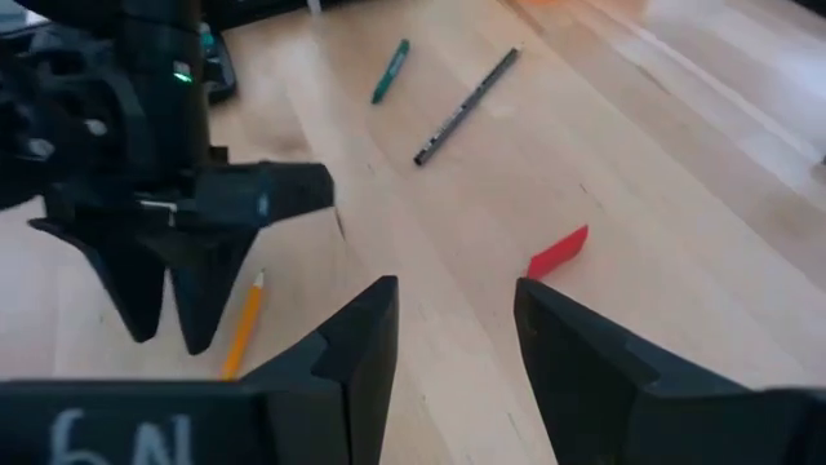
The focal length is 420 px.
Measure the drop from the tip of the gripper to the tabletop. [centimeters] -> Around 13.2 cm.
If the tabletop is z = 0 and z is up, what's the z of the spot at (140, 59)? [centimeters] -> Around 13.3 cm.
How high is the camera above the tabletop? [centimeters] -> Around 23.4 cm.
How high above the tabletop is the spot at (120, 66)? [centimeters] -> Around 13.5 cm.
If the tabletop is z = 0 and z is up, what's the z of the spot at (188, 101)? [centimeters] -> Around 11.1 cm.
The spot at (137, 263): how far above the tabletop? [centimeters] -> Around 4.3 cm.
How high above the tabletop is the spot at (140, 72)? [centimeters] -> Around 13.0 cm.
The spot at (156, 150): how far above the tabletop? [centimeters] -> Around 10.7 cm.
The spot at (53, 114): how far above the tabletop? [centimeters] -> Around 14.3 cm.
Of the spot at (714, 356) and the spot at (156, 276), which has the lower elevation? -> The spot at (714, 356).
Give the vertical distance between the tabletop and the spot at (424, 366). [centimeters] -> Around 0.0 cm.
